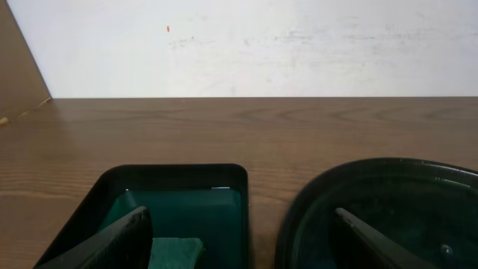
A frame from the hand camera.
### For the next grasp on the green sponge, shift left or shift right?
left

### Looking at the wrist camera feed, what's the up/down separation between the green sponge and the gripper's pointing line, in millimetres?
129 down

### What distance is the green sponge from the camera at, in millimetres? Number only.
229

